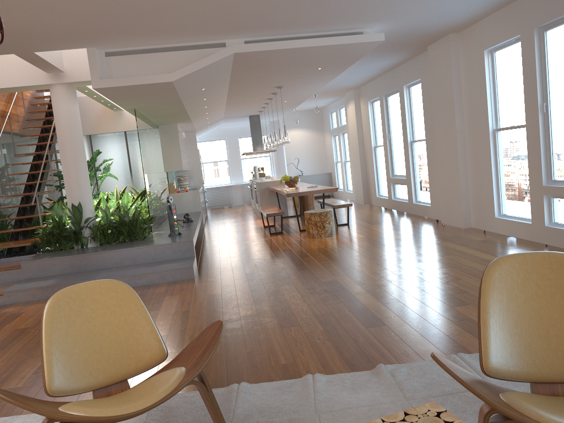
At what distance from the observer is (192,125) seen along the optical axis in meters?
11.0

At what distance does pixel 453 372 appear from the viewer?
1.55 metres

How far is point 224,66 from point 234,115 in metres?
6.33

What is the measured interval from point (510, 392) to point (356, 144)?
1030 centimetres

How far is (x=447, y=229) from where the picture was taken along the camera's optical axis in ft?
23.1

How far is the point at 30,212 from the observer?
745 centimetres

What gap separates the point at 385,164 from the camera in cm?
1021

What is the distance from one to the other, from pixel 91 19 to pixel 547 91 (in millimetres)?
4639

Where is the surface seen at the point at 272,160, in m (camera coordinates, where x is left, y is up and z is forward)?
(0.31, 1.64, 15.71)

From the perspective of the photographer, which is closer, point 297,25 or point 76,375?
point 76,375

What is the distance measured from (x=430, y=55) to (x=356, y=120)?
4.15m

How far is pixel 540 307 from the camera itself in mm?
1966

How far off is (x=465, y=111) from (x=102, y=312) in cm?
584

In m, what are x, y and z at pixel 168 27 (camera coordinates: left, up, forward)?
(1.15, 1.87, 4.97)

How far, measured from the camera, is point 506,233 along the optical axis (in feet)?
20.2

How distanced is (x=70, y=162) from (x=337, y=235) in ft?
13.1

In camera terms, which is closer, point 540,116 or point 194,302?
point 194,302

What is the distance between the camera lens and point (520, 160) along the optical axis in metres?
5.82

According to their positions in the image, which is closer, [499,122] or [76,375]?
[76,375]

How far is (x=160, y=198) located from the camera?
905cm

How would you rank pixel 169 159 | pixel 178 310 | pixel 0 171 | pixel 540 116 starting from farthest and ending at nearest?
pixel 169 159, pixel 0 171, pixel 540 116, pixel 178 310

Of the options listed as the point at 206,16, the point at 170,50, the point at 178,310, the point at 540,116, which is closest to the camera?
the point at 178,310

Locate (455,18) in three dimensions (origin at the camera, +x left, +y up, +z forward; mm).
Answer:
(-2095, 2327, 5887)
